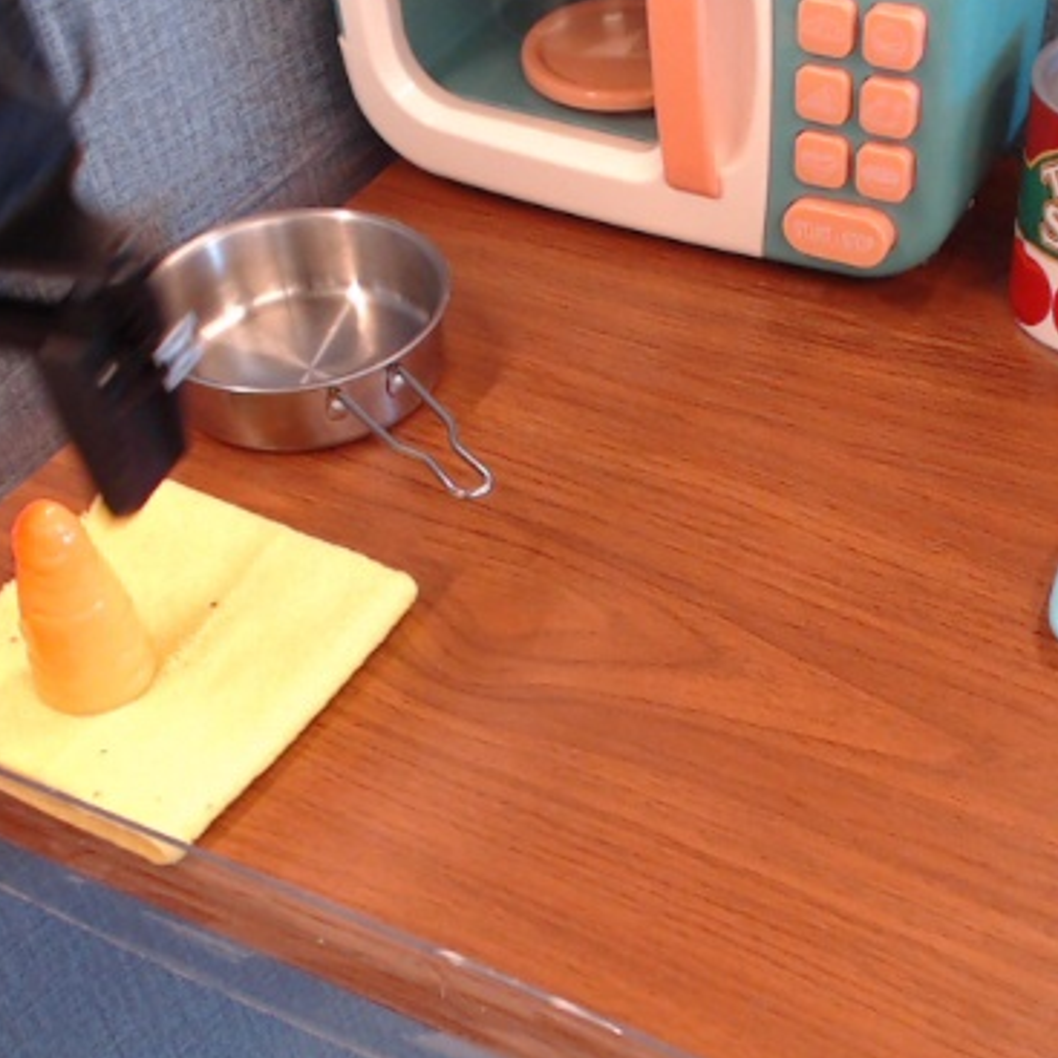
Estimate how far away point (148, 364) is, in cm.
35.6
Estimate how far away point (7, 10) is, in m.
0.34
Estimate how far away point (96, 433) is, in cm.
36.2
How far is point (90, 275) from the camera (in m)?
0.34
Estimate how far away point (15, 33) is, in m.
0.35
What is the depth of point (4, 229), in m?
0.35
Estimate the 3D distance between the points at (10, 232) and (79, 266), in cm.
2.2
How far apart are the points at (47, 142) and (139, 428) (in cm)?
6.1
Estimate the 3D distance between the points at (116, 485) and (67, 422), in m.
0.02
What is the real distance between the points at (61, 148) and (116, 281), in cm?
4.7
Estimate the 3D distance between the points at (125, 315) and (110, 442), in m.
0.03
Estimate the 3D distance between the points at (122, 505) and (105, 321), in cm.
4.7
